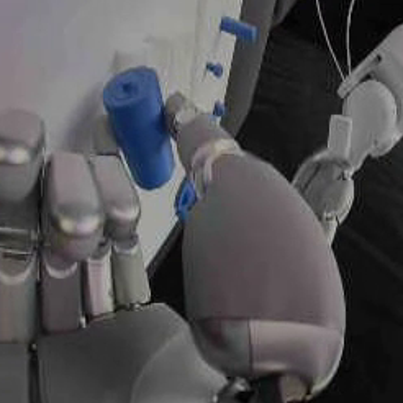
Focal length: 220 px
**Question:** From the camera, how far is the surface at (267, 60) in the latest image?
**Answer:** 6.2 feet, roughly.

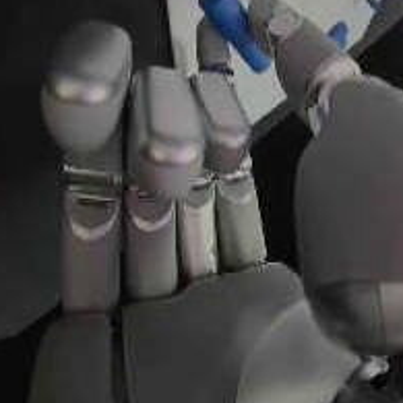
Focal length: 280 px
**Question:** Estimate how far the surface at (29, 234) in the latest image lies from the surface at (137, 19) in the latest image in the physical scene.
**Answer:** Looks like 0.7 feet.

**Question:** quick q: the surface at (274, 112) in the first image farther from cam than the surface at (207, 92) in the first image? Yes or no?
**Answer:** Yes

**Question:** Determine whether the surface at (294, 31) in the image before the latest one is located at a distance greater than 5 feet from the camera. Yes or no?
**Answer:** Yes

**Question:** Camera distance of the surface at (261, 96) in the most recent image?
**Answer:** Its depth is about 1.2 feet.

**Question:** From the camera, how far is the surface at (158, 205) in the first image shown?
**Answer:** Somewhere near 1.1 feet.

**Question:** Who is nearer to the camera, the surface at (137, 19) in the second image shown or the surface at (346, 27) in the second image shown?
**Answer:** The surface at (137, 19) in the second image shown, by the look of it.

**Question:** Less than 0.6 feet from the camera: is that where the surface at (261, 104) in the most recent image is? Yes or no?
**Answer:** No

